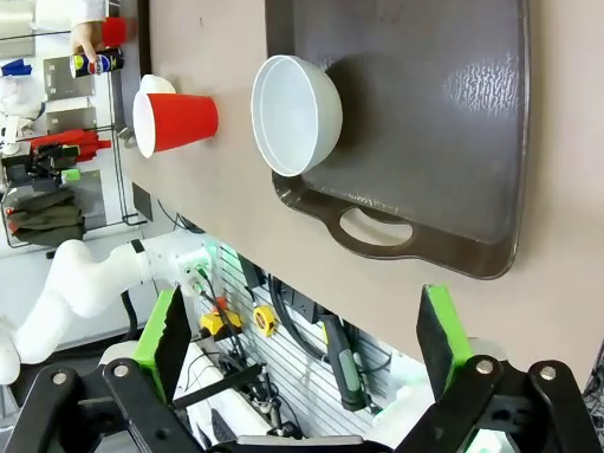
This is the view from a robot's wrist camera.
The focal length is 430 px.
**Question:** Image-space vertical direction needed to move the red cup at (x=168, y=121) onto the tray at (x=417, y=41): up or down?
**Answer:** Up.

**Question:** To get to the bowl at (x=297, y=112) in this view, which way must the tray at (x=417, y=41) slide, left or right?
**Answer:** Left.

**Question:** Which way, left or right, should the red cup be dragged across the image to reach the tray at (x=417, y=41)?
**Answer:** Right.

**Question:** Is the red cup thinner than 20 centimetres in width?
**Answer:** Yes.

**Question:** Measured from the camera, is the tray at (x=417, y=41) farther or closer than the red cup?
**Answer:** Closer.

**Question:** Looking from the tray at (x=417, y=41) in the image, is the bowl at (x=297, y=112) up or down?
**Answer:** Down.

